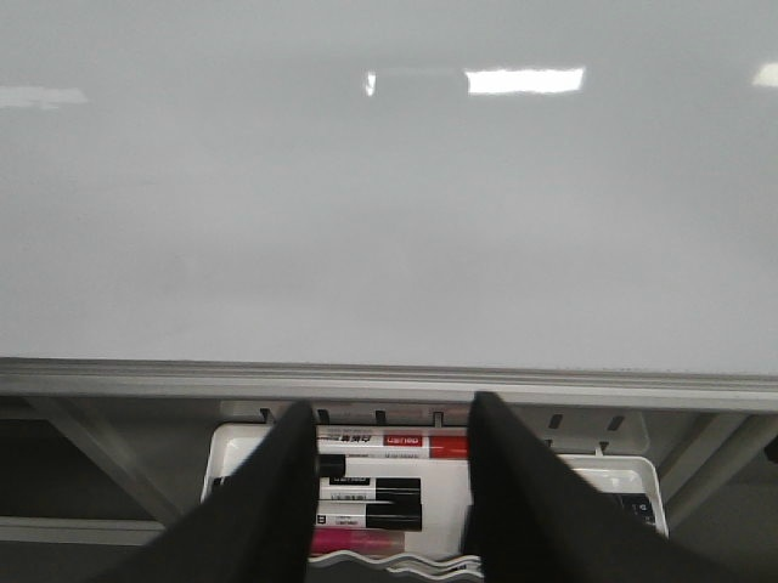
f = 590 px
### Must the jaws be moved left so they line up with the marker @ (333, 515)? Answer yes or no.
Yes.

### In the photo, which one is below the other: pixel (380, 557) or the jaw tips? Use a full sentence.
In the photo, pixel (380, 557) is below the jaw tips.

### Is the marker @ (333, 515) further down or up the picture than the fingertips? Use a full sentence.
The marker @ (333, 515) is further down in the picture.

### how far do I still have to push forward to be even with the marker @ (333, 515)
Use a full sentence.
Measured along the approach axis, the fingertips are short of the marker @ (333, 515) by 22 centimetres.

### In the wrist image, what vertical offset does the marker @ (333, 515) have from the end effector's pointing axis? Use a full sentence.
Measured in the wrist cam image, the marker @ (333, 515)'s vertical distance from the end effector's aim line is 22 centimetres down.

